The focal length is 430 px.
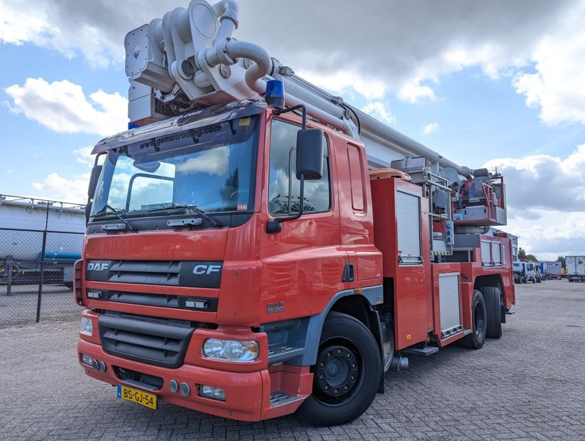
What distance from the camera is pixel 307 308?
3496mm

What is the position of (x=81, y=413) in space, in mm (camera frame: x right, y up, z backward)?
(-2060, -1888, -4224)

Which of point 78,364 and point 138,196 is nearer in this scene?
point 138,196

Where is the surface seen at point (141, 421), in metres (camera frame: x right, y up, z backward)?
(-1.40, -1.86, -4.02)

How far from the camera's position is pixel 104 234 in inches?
157

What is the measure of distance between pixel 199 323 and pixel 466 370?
4.37 metres

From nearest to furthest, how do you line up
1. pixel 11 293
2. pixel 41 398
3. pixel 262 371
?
pixel 262 371
pixel 41 398
pixel 11 293

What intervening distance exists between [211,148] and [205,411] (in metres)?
2.03

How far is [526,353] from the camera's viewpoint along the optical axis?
710cm

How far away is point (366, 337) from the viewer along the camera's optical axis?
4.01 metres

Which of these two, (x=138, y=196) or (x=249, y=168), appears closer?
(x=249, y=168)

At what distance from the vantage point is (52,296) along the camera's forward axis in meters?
16.5

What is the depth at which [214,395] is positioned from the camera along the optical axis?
3.08 m

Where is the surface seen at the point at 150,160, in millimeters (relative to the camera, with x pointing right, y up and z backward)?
(-1307, 548, -3989)

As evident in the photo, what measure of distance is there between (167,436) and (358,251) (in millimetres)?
2348

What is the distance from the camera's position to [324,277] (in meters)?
3.68

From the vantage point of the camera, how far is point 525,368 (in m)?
6.11

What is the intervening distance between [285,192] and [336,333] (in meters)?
1.33

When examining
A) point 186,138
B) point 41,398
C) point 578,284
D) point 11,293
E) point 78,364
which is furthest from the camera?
point 578,284

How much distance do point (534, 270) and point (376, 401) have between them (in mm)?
46032

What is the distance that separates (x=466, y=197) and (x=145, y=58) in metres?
6.33

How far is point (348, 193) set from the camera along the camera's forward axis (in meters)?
4.24

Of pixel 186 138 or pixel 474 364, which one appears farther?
pixel 474 364
